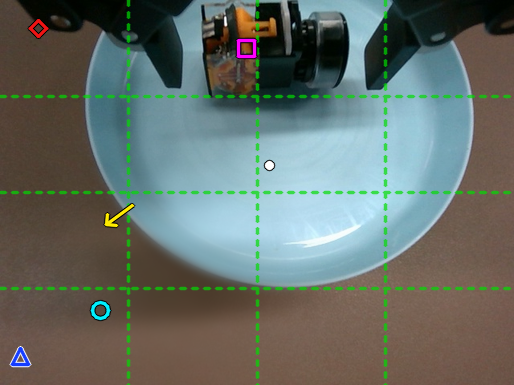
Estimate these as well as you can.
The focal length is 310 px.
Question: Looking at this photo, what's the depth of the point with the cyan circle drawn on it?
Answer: 13.8 cm

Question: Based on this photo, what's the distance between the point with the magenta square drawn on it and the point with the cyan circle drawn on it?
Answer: 13.3 cm

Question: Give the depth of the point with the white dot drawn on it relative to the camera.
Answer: 15.4 cm

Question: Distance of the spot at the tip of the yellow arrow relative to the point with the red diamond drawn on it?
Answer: 11.8 cm

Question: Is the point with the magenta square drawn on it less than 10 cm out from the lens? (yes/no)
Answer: no

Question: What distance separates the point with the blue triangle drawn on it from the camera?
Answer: 13.2 cm

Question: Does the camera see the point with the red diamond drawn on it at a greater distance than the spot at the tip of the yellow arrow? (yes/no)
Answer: yes

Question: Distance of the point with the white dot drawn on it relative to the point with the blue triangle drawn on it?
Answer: 13.8 cm

